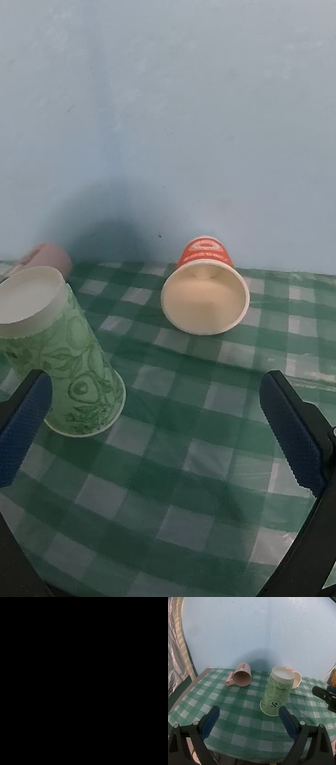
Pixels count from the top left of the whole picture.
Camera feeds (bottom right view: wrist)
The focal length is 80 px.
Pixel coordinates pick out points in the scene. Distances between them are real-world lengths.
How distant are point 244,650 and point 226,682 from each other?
188 millimetres

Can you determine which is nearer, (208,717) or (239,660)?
(208,717)

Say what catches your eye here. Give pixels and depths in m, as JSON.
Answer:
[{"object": "light blue wall", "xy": [249, 635], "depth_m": 0.341}, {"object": "green paper cup", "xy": [276, 692], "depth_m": 0.181}, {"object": "pink mug", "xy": [241, 677], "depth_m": 0.348}, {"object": "checked tablecloth", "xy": [236, 700], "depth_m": 0.268}]

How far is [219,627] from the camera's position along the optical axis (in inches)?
12.53

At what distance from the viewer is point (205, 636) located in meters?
0.346

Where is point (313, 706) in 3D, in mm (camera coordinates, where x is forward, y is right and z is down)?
(254, 266, 104)

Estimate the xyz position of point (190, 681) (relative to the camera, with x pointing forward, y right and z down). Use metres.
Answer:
(0.439, -0.431, -0.002)

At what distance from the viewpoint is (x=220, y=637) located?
352 mm

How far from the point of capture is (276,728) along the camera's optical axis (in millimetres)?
191

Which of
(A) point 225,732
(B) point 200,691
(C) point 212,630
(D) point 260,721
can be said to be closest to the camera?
(A) point 225,732

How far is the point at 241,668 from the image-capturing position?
1.015ft

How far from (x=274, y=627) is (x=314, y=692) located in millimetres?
326

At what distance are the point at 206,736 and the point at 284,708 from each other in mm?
103

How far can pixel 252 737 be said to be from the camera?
0.557 feet

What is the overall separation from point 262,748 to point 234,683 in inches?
10.24

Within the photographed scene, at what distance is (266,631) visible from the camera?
32.0cm

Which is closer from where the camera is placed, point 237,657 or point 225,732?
point 225,732

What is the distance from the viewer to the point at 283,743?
0.494 ft
